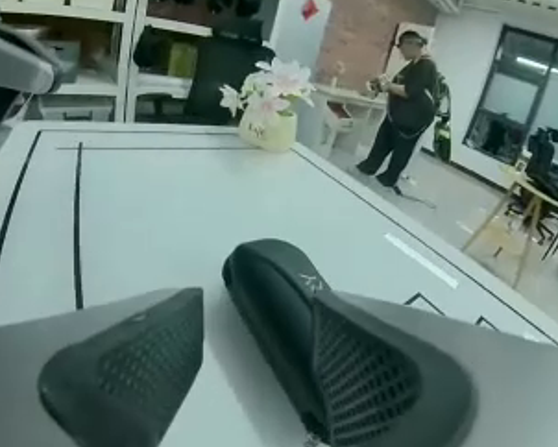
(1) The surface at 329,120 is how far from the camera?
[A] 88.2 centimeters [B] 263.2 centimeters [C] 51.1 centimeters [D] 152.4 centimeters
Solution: [B] 263.2 centimeters
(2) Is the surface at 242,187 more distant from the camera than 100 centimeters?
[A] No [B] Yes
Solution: [A] No
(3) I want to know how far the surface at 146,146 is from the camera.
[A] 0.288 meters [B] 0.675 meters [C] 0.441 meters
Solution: [C] 0.441 meters
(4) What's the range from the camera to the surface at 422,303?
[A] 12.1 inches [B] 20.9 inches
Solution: [A] 12.1 inches
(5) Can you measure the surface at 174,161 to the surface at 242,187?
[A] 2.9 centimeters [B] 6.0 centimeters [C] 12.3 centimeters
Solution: [C] 12.3 centimeters
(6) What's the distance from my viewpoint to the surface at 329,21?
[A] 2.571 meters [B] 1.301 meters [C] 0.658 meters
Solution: [A] 2.571 meters
